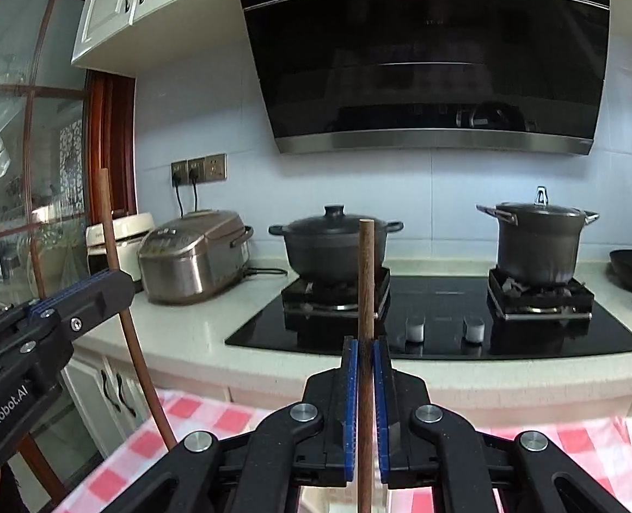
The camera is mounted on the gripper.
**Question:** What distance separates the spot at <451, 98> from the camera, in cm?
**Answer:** Close to 72.0 centimeters.

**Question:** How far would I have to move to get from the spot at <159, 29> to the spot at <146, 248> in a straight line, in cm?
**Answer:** Roughly 68.8 centimeters in a straight line.

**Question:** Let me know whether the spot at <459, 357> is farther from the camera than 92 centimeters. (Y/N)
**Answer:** N

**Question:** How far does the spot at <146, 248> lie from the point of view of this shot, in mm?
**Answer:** It's about 828 millimeters away.

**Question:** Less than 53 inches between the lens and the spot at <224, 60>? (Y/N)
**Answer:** Y

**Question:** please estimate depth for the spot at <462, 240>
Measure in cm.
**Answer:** Roughly 94.0 centimeters.

